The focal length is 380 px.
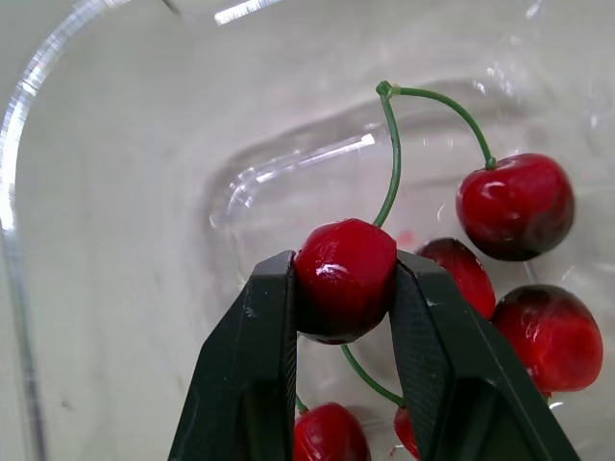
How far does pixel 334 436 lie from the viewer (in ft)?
0.363

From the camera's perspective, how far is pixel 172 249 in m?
0.153

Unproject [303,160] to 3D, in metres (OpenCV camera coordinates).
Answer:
(-0.002, -0.028, 0.147)

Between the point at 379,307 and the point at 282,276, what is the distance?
0.023 meters

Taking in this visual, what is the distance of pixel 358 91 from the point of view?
14.3 cm

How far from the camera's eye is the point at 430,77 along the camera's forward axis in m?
0.137

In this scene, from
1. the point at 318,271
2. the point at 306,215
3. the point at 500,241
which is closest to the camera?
the point at 318,271

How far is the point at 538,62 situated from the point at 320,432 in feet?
0.465

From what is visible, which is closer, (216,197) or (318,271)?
(318,271)

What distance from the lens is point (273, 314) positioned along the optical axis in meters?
0.070

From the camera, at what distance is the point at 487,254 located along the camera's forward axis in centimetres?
11.6

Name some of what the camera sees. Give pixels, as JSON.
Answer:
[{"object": "green stem", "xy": [397, 164]}]

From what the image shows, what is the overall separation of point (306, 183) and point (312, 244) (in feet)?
0.201

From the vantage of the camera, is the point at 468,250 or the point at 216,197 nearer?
the point at 468,250

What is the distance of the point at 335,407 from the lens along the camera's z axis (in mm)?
119

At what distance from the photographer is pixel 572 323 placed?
0.098 metres

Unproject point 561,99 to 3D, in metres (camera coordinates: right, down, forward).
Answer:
(0.085, -0.045, 0.124)

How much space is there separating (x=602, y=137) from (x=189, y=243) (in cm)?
15.1
